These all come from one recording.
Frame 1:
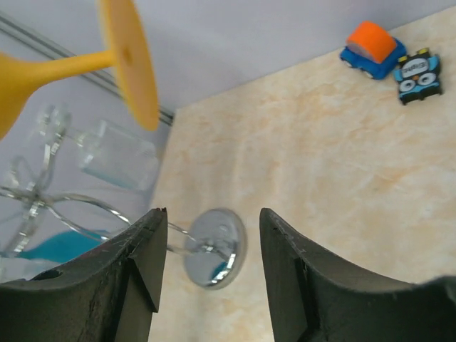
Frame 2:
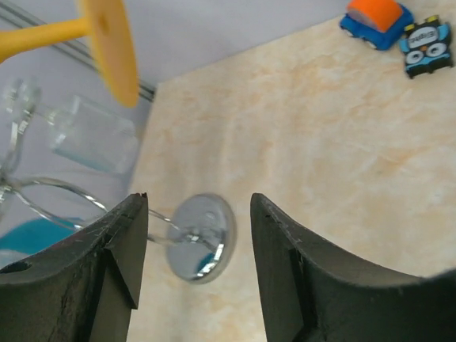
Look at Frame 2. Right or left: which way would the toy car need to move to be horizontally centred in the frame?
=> left
